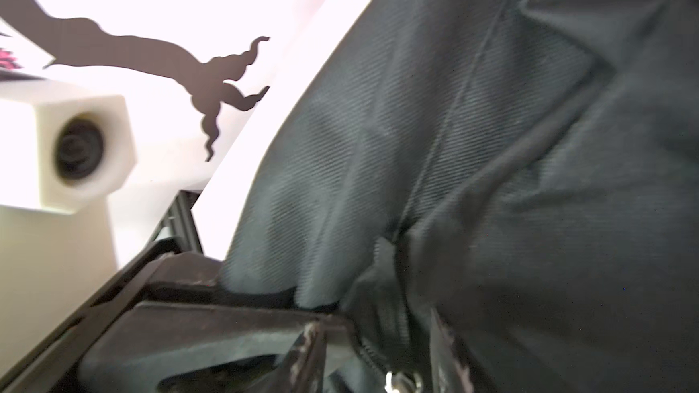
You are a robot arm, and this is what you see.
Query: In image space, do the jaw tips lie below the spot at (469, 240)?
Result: Yes.
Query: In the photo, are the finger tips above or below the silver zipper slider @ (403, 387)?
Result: The finger tips appear above the silver zipper slider @ (403, 387) in the photo.
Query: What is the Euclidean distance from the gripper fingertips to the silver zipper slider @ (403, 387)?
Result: It measures 2.2 cm.
